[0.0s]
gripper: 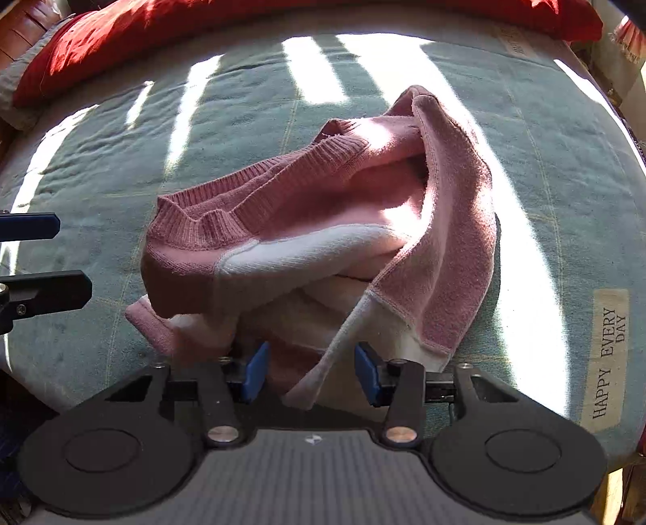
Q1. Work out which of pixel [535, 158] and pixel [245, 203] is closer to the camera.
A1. Looking at pixel [535, 158] and pixel [245, 203], what sits nearer the lens is pixel [245, 203].

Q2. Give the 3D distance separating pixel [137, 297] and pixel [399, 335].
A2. Measured in 3D, the distance from pixel [137, 297] to pixel [399, 335] is 28.5 cm.

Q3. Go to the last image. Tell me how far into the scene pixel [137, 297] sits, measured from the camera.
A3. Pixel [137, 297] has a depth from the camera of 30.3 cm.

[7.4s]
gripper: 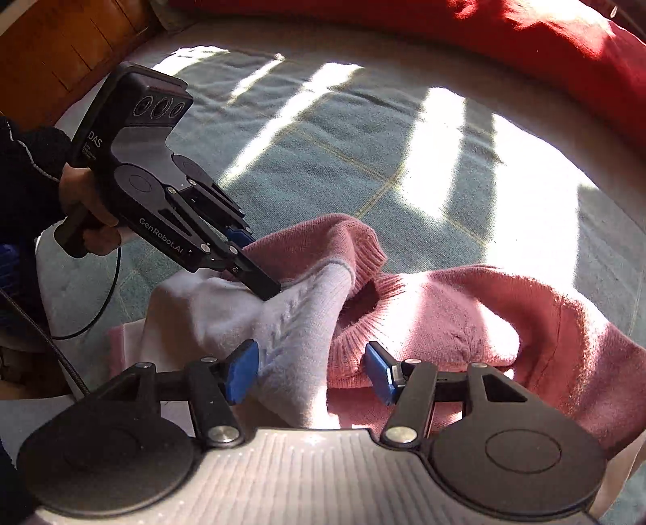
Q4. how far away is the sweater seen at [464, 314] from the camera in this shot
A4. The sweater seen at [464, 314] has a depth from the camera of 19.2 cm.

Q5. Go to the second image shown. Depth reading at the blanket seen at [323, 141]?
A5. The blanket seen at [323, 141] sits 33.6 cm from the camera.

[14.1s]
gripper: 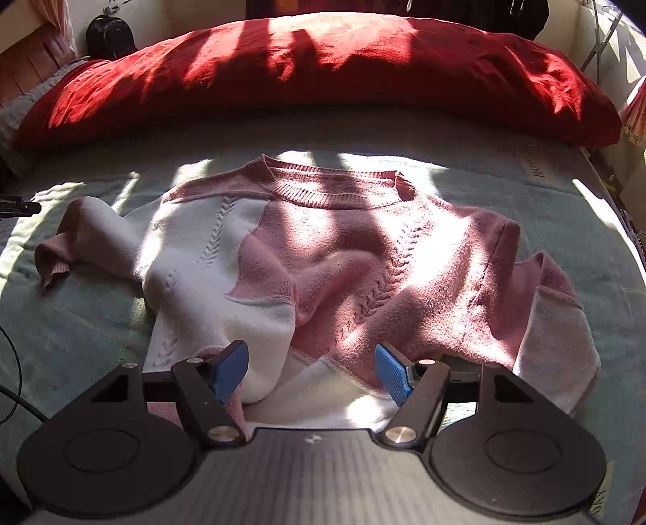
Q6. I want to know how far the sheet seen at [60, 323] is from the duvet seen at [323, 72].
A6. Measured point to point, the sheet seen at [60, 323] and the duvet seen at [323, 72] are 59.4 cm apart.

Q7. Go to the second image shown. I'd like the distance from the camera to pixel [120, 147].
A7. The range from the camera to pixel [120, 147] is 16.0 cm.

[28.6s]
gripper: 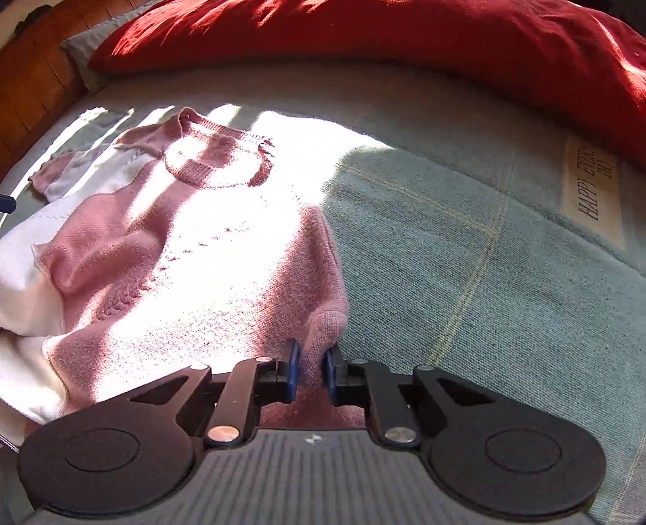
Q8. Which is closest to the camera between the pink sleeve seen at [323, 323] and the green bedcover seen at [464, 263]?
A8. When the pink sleeve seen at [323, 323] and the green bedcover seen at [464, 263] are compared by distance to the camera, the closer is the pink sleeve.

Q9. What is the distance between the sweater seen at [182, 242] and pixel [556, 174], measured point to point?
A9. The distance separating the sweater seen at [182, 242] and pixel [556, 174] is roughly 33.0 cm.

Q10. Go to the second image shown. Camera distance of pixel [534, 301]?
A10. Measured from the camera, pixel [534, 301] is 17.5 cm away.

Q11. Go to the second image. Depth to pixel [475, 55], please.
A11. From where the picture was taken, pixel [475, 55] is about 34.8 cm away.

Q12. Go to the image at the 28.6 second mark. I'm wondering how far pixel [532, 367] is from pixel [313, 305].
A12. Pixel [313, 305] and pixel [532, 367] are 13.8 cm apart.

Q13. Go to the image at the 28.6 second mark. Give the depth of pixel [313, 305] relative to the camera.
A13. Pixel [313, 305] lies at roughly 16.0 cm from the camera.

